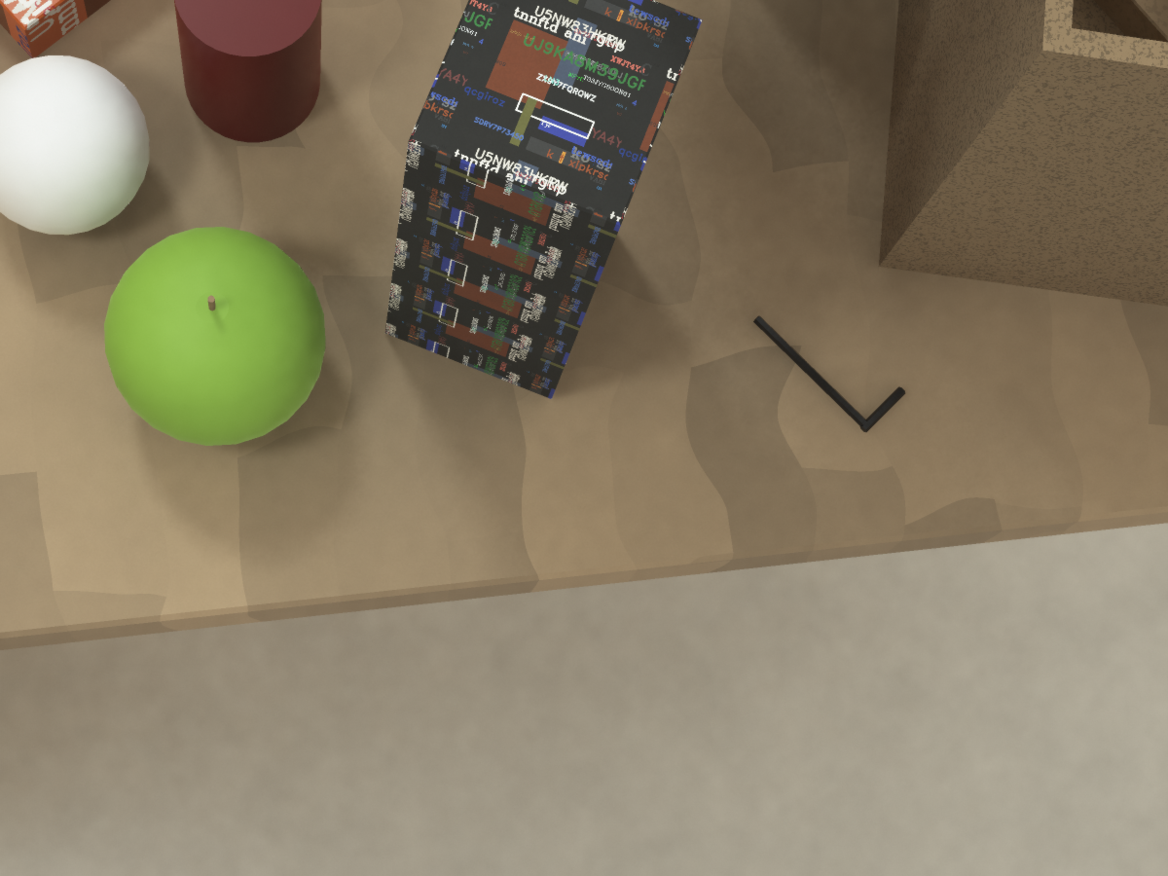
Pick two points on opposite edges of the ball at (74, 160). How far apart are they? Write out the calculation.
Actual size ≈ 6.4 cm
Opposite edges: (74, 57), (74, 233)
Apparent size = 233 - 57 = 176 px
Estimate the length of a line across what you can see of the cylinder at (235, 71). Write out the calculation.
Actual size ≈ 5.1 cm
Opposite edges: (183, 71), (319, 71)
Apparent size = 319 - 183 = 136 px
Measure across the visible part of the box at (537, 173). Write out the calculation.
Actual size ≈ 6.9 cm
Opposite edges: (415, 125), (626, 209)
Apparent size = √((626 - 415)² + (209 - 125)²) = 227 px
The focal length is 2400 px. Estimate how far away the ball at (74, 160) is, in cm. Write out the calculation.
Depth = focal length × actual size / apparent size = 2400 × 6.4 / 176 = 87.3 cm
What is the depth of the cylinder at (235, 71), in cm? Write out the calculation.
Depth = focal length × actual size / apparent size = 2400 × 5.1 / 136 = 90.0 cm
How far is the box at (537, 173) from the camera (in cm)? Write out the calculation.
Depth = focal length × actual size / apparent size = 2400 × 6.9 / 227 = 73.0 cm
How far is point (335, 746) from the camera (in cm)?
178.6
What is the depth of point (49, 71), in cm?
87.5
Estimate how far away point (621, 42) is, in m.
0.743
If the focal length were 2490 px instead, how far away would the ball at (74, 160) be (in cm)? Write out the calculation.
Depth = focal length × actual size / apparent size = 2490 × 6.4 / 176 = 90.5 cm
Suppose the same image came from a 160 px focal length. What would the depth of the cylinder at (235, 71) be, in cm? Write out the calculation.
Depth = focal length × actual size / apparent size = 160 × 5.1 / 136 = 6.0 cm
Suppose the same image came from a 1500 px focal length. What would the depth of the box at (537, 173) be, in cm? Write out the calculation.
Depth = focal length × actual size / apparent size = 1500 × 6.9 / 227 = 45.6 cm
